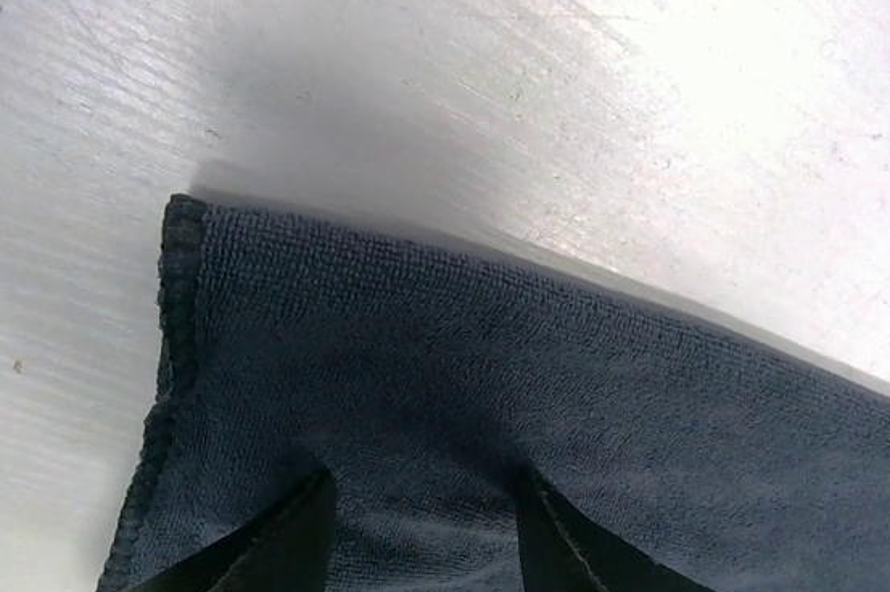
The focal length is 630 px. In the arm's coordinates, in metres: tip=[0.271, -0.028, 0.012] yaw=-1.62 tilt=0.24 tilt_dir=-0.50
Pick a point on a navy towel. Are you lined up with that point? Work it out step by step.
Navy towel: pixel (420, 369)
Spot straight below the gripper: (426, 477)
Offset right in the image ≈ -0.001 m
Offset up in the image ≈ 0.032 m
Image right, in the arm's axes = (cos(yaw), sin(yaw)) = (cos(-1.62), sin(-1.62)) = (-0.049, -0.999)
Image up, in the arm's axes = (-sin(yaw), cos(yaw)) = (0.999, -0.049)
Move = offset right × image right + offset up × image up = -0.001 × (-0.049, -0.999) + 0.032 × (0.999, -0.049) = (0.032, -0.001) m
Goal = tip + move = (0.271, -0.028) + (0.032, -0.001) = (0.303, -0.029) m
Distance to move = √(0.032² + (-0.001)²) = 0.032 m
Lined up (within 0.02 m)? 0.032 ≥ 0.02, so no
